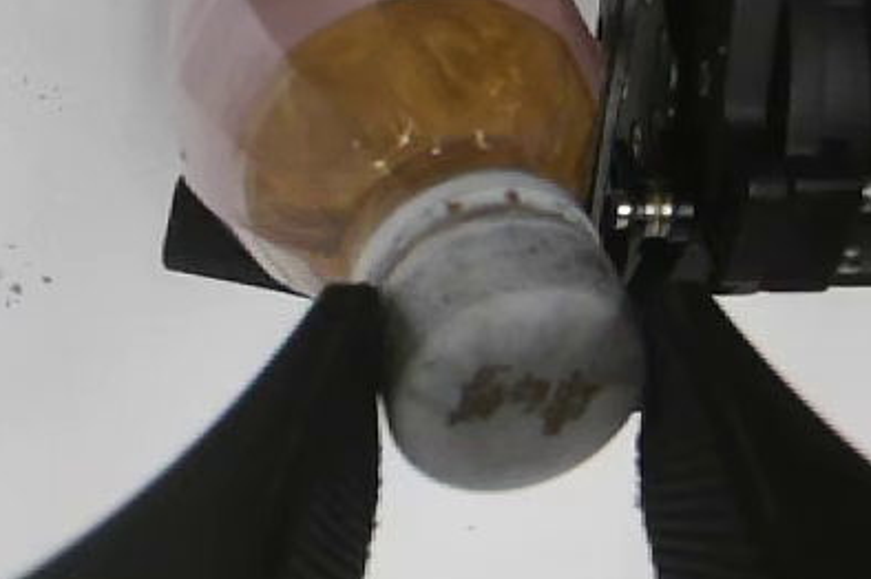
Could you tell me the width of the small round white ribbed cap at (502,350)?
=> About 26 millimeters
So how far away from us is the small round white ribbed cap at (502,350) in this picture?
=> About 107 millimeters
